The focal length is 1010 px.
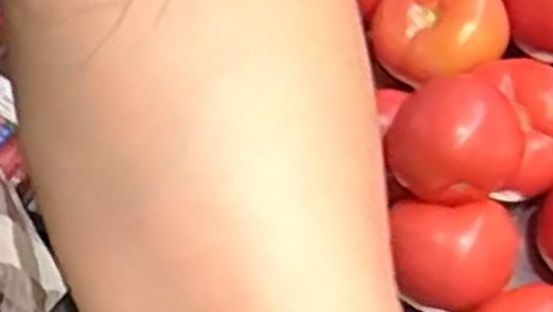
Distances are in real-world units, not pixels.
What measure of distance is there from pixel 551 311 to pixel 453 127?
103mm

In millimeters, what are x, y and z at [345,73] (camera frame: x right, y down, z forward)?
(17, -21, 255)

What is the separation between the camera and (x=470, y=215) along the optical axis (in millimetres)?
520

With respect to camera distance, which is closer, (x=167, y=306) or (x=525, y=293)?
(x=167, y=306)

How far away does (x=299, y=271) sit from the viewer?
0.229 metres

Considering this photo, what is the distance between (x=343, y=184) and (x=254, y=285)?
1.43 inches

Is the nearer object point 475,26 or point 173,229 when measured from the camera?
point 173,229

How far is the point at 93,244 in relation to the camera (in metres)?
0.246

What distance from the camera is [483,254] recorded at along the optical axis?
0.518m

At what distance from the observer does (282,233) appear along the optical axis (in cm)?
22.9

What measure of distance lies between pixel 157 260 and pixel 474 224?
12.30 inches

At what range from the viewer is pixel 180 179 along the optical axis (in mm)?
228

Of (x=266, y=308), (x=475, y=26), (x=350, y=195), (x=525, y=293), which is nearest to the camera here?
(x=266, y=308)

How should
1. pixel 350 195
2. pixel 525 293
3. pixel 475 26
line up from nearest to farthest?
pixel 350 195 < pixel 525 293 < pixel 475 26

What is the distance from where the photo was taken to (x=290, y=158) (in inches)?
9.24

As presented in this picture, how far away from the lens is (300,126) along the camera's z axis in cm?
23.9

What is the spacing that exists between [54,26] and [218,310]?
0.082 metres

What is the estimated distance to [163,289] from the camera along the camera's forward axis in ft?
0.764

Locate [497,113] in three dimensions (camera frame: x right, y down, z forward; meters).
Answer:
(0.108, -0.021, 0.503)

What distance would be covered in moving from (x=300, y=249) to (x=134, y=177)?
4.2cm

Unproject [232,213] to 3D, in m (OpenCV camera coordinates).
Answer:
(-0.010, 0.013, 0.227)

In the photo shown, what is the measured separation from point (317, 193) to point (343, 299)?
2.6cm

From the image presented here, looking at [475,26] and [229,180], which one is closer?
[229,180]
